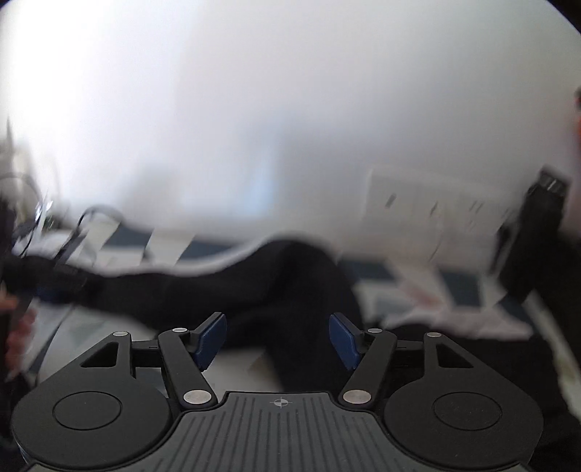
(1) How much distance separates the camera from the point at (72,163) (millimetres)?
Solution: 452
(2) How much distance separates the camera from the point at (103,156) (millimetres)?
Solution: 449
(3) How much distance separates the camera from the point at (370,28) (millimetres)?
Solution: 313
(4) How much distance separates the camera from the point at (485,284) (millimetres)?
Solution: 438
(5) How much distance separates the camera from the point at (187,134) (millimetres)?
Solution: 430
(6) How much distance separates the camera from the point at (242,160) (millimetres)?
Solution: 447
